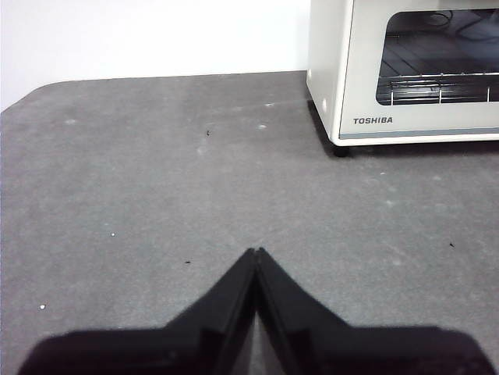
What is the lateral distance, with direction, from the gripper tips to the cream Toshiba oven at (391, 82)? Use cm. Estimate: 13.6 centimetres right.
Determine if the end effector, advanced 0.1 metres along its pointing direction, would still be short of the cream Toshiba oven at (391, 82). Yes.
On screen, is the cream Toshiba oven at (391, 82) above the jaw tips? Yes.
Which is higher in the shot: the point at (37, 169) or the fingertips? In the shot, the point at (37, 169) appears higher than the fingertips.
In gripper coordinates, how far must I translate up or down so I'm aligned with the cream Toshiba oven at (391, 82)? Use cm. The gripper should go 4.5 centimetres up.
